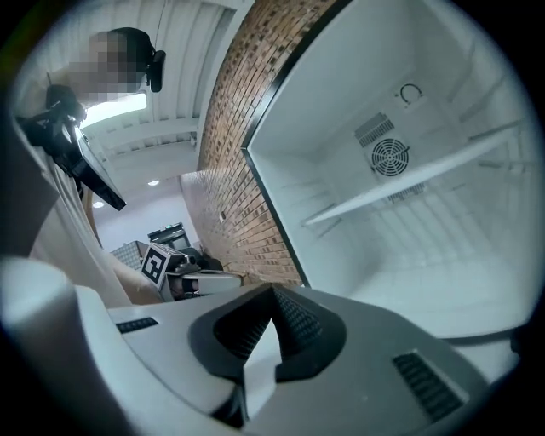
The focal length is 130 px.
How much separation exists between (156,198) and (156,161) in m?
3.50

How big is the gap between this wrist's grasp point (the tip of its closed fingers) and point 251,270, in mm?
1489

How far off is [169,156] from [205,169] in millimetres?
794

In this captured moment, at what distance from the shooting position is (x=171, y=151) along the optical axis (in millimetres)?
1643

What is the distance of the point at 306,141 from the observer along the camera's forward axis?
28.4 cm

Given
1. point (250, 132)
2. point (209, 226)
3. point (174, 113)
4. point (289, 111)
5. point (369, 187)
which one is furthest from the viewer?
point (209, 226)

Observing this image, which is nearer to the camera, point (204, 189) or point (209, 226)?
point (204, 189)

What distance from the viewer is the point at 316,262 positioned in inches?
9.96

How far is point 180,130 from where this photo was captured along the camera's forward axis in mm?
1283

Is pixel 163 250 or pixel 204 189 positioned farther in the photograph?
pixel 204 189

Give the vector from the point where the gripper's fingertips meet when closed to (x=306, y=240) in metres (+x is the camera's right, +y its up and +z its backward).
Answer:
(0.079, 0.005, -0.148)

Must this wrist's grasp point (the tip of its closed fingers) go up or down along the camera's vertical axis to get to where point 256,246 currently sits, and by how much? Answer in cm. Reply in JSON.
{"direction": "down", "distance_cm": 21.7}

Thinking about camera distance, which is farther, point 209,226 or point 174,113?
point 209,226

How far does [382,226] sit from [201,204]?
9.052ft

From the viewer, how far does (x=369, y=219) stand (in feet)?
0.94

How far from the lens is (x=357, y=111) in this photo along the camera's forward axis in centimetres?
20.4

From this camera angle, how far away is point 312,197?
0.29m

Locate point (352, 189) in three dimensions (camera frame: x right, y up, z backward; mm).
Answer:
(206, 70, -293)

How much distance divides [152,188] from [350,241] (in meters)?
6.00

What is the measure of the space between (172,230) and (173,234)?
18.6 cm

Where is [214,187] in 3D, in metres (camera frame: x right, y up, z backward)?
(-0.725, 0.371, -1.547)

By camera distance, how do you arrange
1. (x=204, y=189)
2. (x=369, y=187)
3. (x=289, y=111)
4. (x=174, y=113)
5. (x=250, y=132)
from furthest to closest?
(x=204, y=189)
(x=174, y=113)
(x=369, y=187)
(x=250, y=132)
(x=289, y=111)

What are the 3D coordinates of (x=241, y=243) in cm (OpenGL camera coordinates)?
(-33.1, -29.5, -140.7)

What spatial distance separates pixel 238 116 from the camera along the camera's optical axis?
0.76 metres

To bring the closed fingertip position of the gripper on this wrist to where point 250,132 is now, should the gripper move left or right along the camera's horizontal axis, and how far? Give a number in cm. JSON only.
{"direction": "left", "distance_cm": 3.2}

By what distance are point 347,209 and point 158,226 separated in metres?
5.89

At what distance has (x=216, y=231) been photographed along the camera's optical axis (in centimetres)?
208.1
